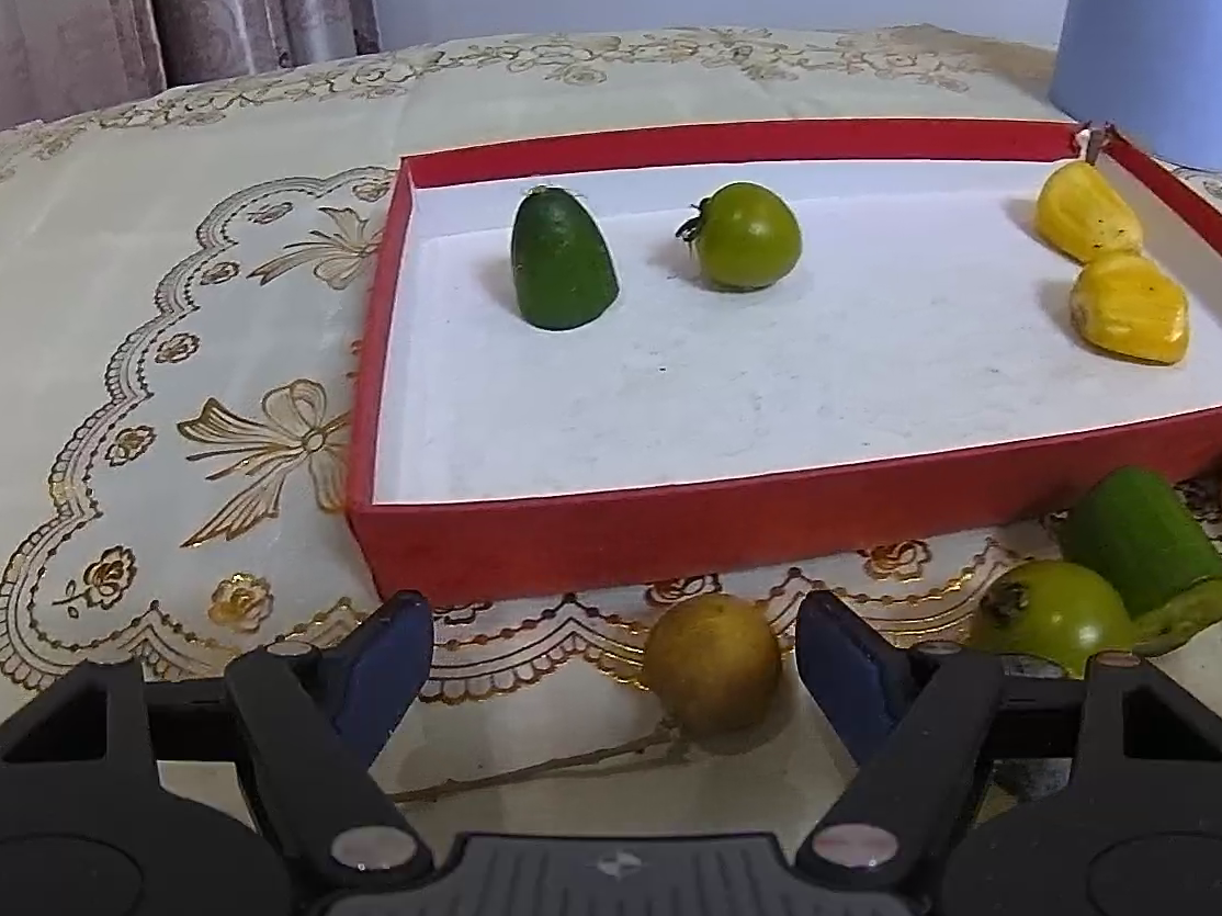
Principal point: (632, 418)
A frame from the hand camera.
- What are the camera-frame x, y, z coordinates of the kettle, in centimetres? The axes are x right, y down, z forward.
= (33.1, -21.7, 37.7)
